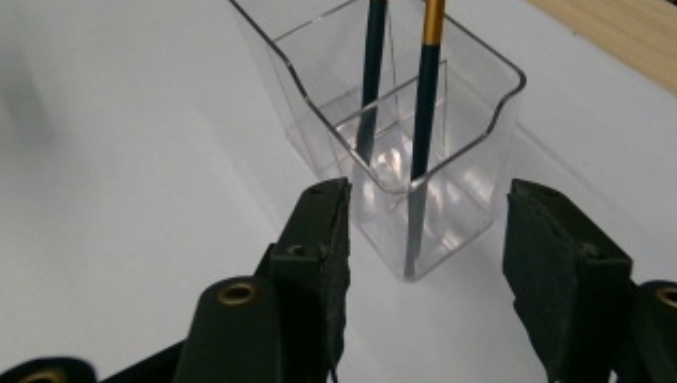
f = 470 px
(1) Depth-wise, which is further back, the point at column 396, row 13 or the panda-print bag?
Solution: I don't see a panda-print bag.
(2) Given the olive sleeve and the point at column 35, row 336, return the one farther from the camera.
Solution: The camera can't see the olive sleeve from here.
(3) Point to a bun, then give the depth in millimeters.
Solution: I don't see a bun.
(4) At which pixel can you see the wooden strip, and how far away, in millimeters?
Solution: column 656, row 41, 314 mm
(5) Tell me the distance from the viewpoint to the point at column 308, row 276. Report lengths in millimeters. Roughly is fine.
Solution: approx. 72 mm
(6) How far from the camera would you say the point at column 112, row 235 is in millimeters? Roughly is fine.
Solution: approx. 279 mm
